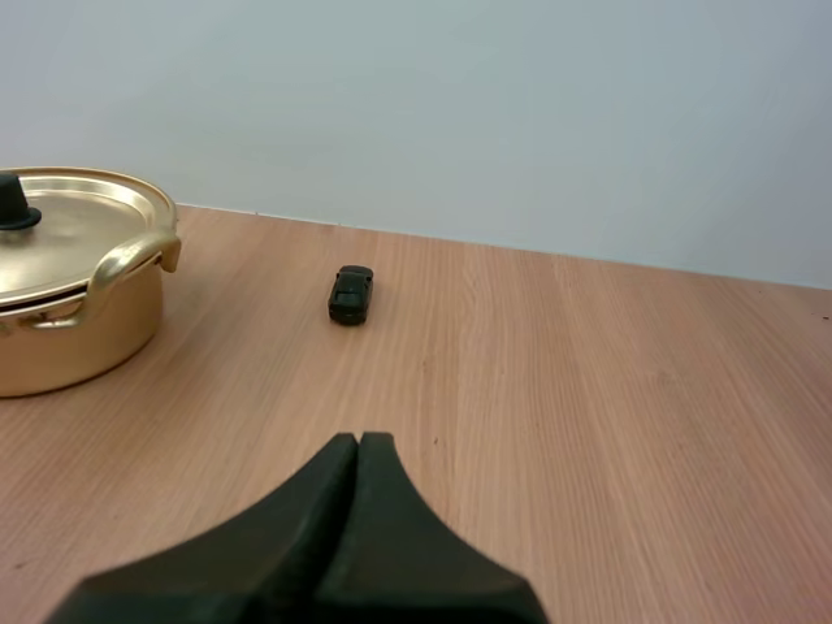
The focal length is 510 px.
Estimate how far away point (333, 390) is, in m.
0.307
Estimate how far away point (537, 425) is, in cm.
30.0
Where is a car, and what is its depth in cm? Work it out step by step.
Pixel: (349, 293)
Edge pixels: (331, 291), (369, 299)
Size in the image = sqrt((369 - 331)^2 + (299 - 291)^2) = 39 px
Real size ≈ 2.7 cm
Depth = focal length * real size / size in the image = 510 * 2.7 / 39 = 35.3 cm
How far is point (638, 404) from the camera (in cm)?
32.4
